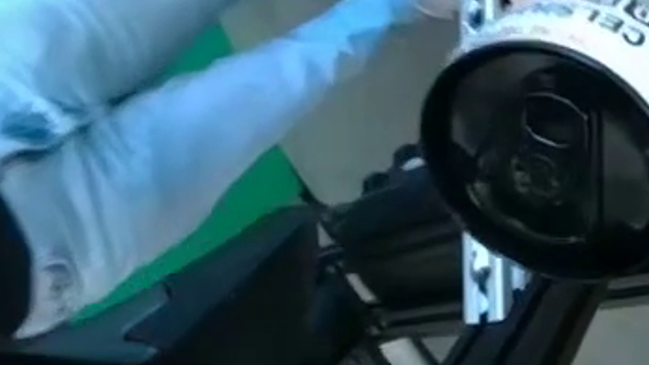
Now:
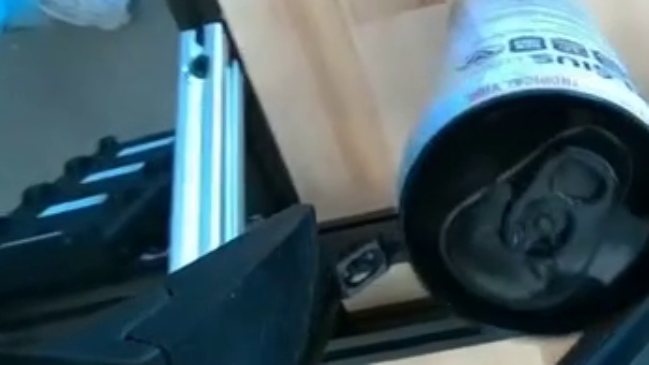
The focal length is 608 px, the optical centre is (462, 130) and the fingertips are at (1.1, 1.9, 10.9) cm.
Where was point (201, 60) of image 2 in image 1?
[477, 13]
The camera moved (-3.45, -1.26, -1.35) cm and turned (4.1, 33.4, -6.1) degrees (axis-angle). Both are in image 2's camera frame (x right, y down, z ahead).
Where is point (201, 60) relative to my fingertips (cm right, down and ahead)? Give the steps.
Same point in image 1: (477, 13)
Lens distortion: small
With the camera's turn undone = (477, 13) rotated by (-4.1, -33.4, 6.1) degrees = (99, 24)
Parallax in x = 99 − 201 = -102 px
Pixels from centre = 99 − 462 = -363 px
Depth = (focal length × move right − pixels from centre × move ahead) / parallax = (608 × (-3.45) − (-363) × (-1.35)) / (-102) = (-2097.6 − 490.05) / (-102) = -2587.65 / (-102) = 25.4 cm
Right of the camera = (x − centre x) × depth / focal length = (201 − 462) × 25.4 / 608 = -10.9 cm
Down from the camera = (y − centre y) × depth / focal length = (60 − 130) × 25.4 / 608 = -2.9 cm
From the fingertips = (right, down, depth) − fingertips = (-10.9, -2.9, 25.4) − (1.1, 1.9, 10.9) = (-12.0, -4.8, 14.5) cm
Would closing now pinch that exact spot? no
